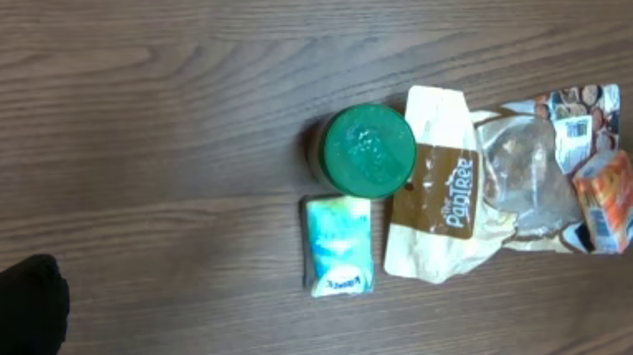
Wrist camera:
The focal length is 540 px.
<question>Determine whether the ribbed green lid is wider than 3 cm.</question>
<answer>yes</answer>
